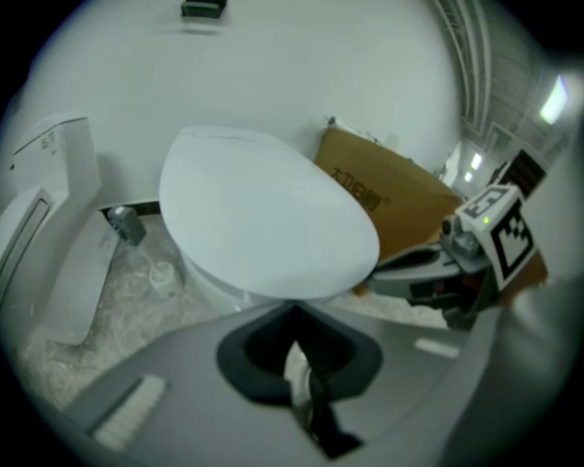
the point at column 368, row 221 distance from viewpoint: 236 mm
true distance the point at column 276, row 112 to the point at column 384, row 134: 1001 mm
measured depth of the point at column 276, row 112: 568 mm
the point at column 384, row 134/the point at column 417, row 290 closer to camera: The point at column 417, row 290
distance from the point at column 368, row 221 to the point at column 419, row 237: 363 mm
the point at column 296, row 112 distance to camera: 603 mm
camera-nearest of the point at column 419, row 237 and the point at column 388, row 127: The point at column 419, row 237
